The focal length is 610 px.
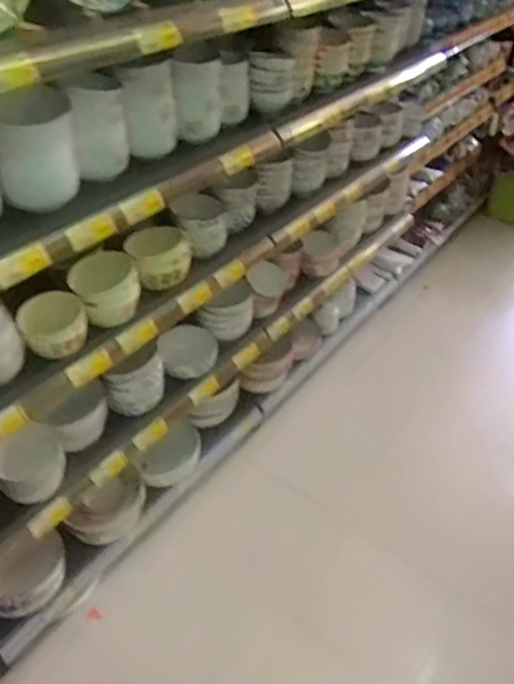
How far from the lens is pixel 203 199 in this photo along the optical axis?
140.2cm

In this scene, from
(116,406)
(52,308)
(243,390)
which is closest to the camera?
(52,308)

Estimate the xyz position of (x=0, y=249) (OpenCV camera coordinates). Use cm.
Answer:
(-45.0, -16.3, 108.0)

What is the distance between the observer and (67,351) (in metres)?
1.135

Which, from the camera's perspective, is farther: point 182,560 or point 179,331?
point 182,560

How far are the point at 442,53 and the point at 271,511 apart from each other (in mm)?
1685

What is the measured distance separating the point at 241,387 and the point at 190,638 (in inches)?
26.31

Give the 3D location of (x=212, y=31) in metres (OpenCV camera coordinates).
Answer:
(-0.080, -0.555, 1.057)

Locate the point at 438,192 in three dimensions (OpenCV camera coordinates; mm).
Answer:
(843, -694, 2778)

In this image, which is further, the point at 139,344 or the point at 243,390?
the point at 243,390

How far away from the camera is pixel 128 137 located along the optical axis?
111.5cm

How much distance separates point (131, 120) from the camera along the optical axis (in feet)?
3.616

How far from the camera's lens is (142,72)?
1.051 metres

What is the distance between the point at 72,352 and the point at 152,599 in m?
0.811

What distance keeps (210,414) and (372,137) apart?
954mm

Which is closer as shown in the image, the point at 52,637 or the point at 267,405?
the point at 52,637

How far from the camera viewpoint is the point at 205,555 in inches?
68.32

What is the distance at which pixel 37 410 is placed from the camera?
1256 mm

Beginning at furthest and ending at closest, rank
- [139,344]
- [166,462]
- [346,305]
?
[346,305] > [166,462] > [139,344]

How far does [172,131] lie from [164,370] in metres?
0.550

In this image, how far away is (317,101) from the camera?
157.7cm

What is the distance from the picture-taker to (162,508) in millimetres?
1675

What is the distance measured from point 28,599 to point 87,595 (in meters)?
0.191
